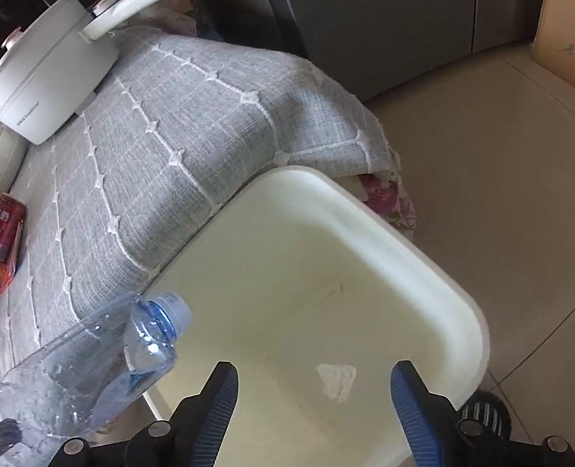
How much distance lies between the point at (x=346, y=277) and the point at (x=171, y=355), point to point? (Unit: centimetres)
18.5 cm
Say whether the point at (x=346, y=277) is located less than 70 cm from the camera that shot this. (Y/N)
Y
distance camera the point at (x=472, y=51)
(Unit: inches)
21.6 in
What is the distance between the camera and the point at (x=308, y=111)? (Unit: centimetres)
23.4 cm
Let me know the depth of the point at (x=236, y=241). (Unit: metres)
0.276 m
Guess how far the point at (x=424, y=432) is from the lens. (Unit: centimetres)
6.6 cm
